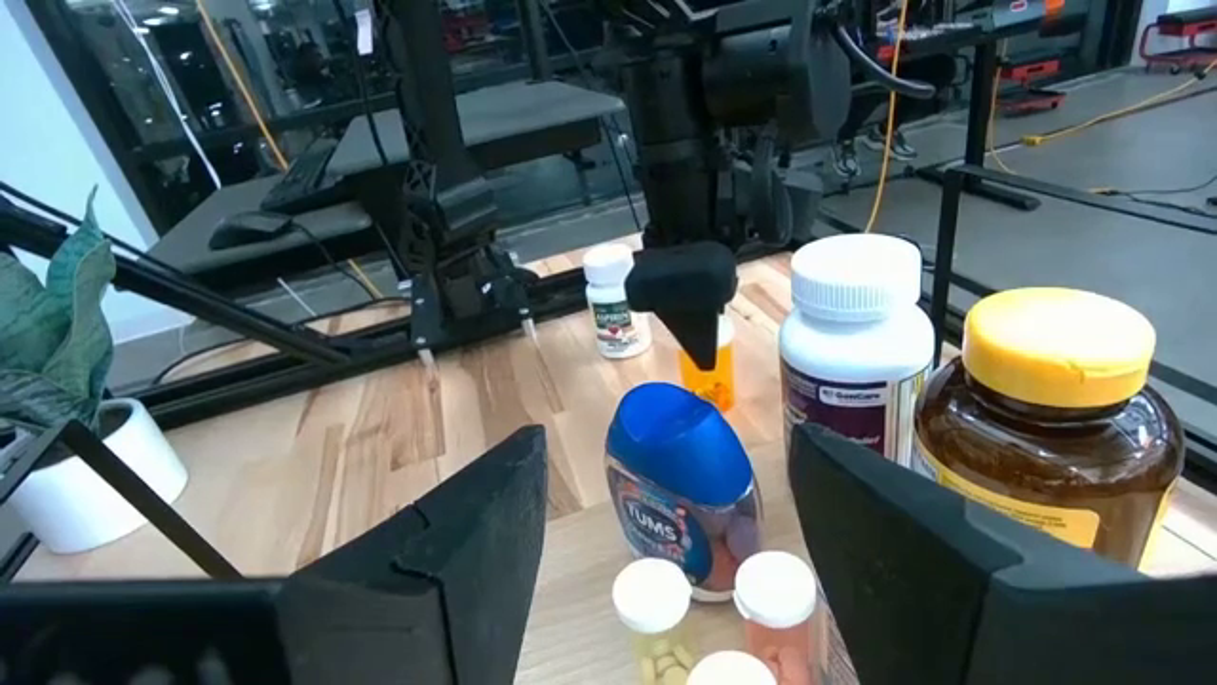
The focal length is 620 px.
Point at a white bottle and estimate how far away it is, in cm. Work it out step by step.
Location: (856, 339)
Edges: (780, 333), (930, 355)
Size in the image = sqrt((930 - 780)^2 + (355 - 333)^2) = 152 px
Real size ≈ 5.9 cm
Distance from the camera = focal length * real size / size in the image = 620 * 5.9 / 152 = 24.1 cm
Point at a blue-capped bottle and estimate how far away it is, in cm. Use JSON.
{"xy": [681, 484], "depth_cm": 23.2}
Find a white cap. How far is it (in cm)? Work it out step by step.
Location: (856, 273)
Edges: (792, 277), (919, 277)
Size in the image = 919 - 792 = 127 px
Real size ≈ 4.8 cm
Distance from the camera = focal length * real size / size in the image = 620 * 4.8 / 127 = 23.4 cm
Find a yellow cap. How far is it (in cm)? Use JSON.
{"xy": [1058, 343], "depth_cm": 16.7}
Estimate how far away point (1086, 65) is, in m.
3.887
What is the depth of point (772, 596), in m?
0.198
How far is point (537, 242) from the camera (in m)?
3.156
